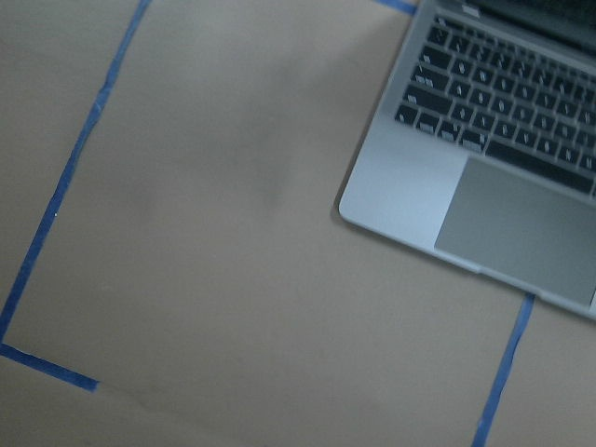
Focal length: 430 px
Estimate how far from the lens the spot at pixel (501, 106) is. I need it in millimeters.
368 mm
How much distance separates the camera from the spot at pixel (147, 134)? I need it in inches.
14.5 in
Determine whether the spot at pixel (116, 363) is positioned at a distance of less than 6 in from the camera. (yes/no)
No
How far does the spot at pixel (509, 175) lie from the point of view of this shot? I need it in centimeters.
36.4 cm
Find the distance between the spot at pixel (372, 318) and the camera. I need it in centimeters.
35.7 cm
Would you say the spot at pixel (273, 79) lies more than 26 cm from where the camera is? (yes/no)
Yes
